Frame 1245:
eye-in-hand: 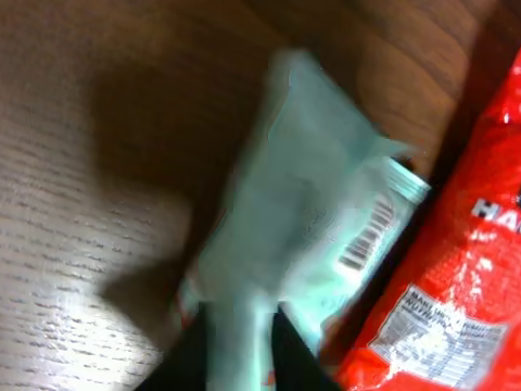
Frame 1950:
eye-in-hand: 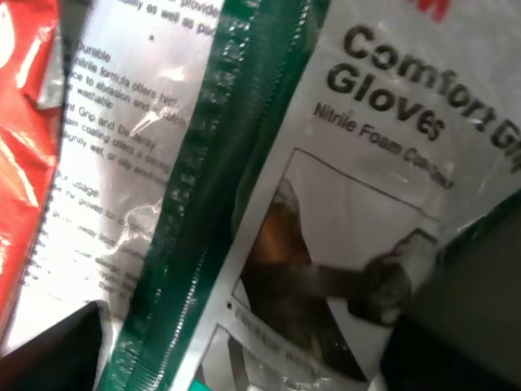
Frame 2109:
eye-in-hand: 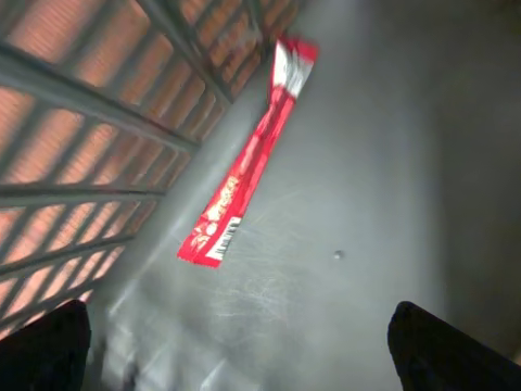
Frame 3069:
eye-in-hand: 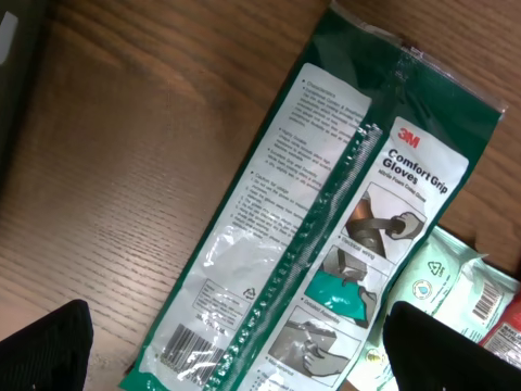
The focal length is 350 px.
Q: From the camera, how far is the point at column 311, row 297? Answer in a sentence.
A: The distance between the lens and the point at column 311, row 297 is 23.5cm.
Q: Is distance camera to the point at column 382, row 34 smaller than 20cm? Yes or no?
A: No.
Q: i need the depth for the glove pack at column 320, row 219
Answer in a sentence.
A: The distance from the camera to the glove pack at column 320, row 219 is 23.4cm.
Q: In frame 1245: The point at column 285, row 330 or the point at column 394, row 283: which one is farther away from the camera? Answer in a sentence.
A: As for the point at column 285, row 330 and the point at column 394, row 283, the farther away is the point at column 394, row 283.
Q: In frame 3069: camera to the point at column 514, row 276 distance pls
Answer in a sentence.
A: Seen from the camera, the point at column 514, row 276 lies at a depth of 27.4cm.
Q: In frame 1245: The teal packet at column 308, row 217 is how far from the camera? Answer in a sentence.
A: The teal packet at column 308, row 217 sits 11.5cm from the camera.
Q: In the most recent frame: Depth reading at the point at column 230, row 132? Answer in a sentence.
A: The photo places the point at column 230, row 132 at a depth of 23.7cm.
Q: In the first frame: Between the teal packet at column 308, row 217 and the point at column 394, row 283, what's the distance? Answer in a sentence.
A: The segment joining the teal packet at column 308, row 217 and the point at column 394, row 283 has a length of 5.3cm.
